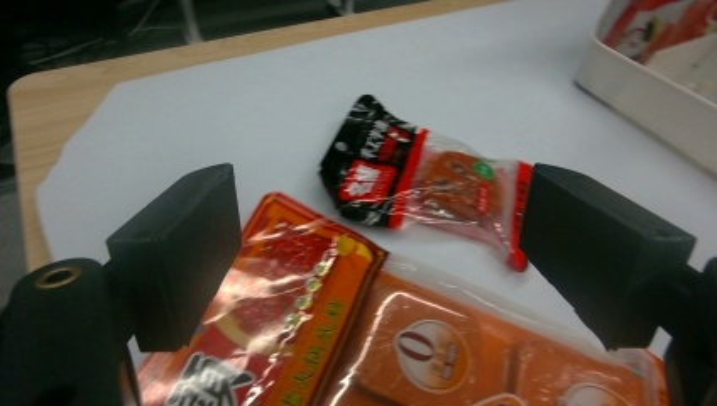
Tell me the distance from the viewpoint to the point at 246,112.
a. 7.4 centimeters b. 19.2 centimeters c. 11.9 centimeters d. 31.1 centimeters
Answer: d
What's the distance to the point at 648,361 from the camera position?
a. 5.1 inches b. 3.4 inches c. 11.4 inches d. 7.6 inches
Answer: d
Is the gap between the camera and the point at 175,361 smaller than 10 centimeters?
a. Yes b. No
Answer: b
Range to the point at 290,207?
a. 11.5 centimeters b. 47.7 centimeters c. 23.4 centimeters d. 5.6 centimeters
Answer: c
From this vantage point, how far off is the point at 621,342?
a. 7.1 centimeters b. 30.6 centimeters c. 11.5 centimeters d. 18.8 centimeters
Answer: a
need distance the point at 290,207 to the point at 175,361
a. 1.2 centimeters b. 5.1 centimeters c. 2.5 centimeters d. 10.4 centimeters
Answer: d
